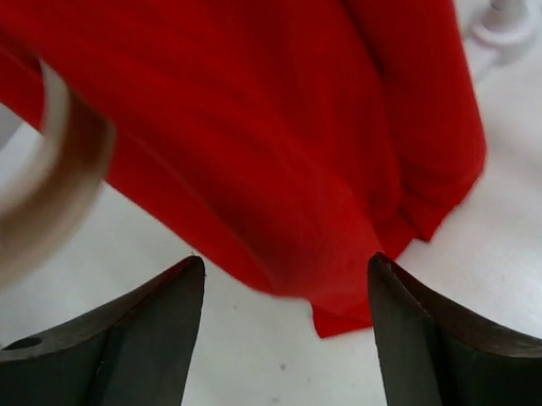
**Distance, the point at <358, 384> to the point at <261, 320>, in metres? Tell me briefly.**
The distance from the point at <358, 384> to the point at <261, 320> is 0.099 m.

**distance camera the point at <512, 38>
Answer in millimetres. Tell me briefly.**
The camera is separated from the point at <512, 38> by 330 mm.

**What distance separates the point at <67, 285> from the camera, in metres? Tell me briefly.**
Seen from the camera, the point at <67, 285> lies at a depth of 0.481 m.

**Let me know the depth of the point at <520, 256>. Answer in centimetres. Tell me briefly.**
The distance from the camera to the point at <520, 256> is 29.8 cm.

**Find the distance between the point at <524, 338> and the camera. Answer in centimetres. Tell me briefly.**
Looking through the camera, the point at <524, 338> is about 7.3 cm away.

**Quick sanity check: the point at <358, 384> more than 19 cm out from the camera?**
yep

